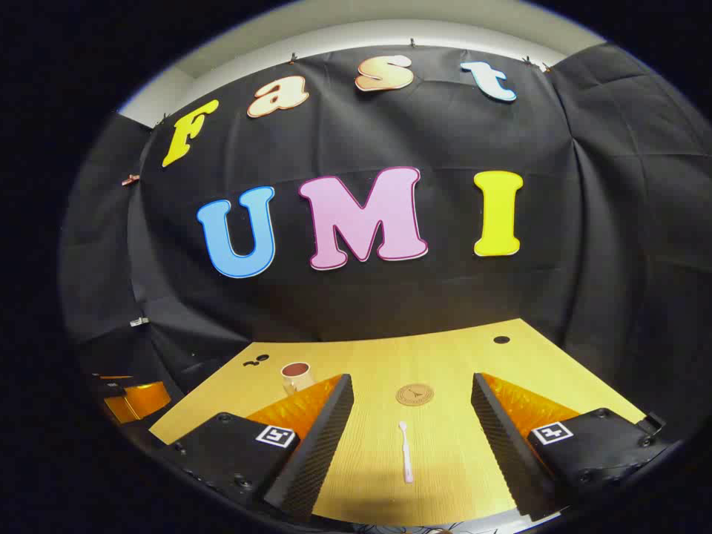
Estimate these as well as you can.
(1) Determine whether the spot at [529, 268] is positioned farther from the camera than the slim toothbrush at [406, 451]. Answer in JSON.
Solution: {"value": true}
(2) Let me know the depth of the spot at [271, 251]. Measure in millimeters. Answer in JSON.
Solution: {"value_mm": 738}
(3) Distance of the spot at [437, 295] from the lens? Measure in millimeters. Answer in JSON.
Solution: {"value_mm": 730}
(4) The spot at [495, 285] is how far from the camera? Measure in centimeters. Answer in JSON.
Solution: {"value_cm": 68.9}
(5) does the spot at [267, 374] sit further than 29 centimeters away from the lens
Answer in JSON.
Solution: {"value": true}
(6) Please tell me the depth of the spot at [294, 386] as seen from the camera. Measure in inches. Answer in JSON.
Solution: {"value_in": 18.2}
